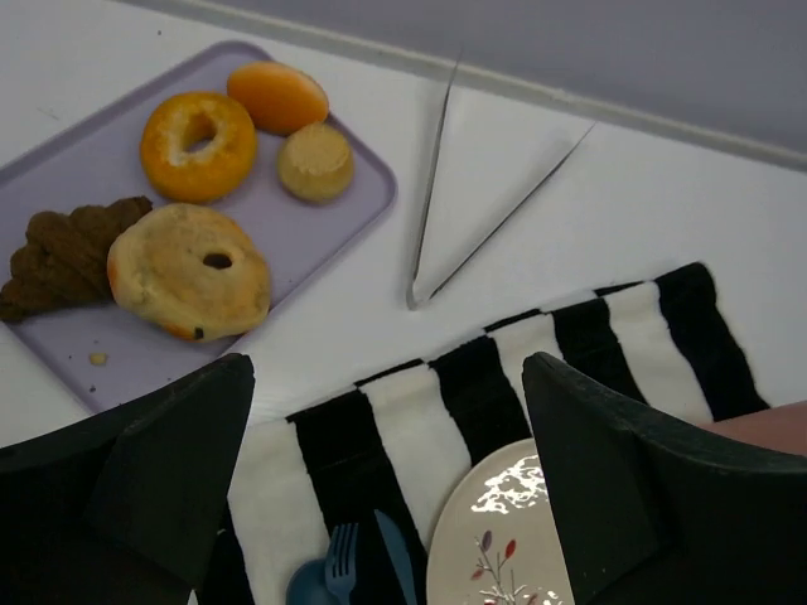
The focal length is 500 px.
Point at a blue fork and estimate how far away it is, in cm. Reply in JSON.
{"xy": [341, 561], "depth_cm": 33.8}
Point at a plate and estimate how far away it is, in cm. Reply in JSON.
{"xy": [494, 555], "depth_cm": 36.5}
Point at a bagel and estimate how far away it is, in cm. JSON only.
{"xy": [185, 270], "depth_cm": 33.0}
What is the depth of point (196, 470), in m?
0.11
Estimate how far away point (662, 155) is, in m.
0.55
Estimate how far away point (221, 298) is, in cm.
34.1
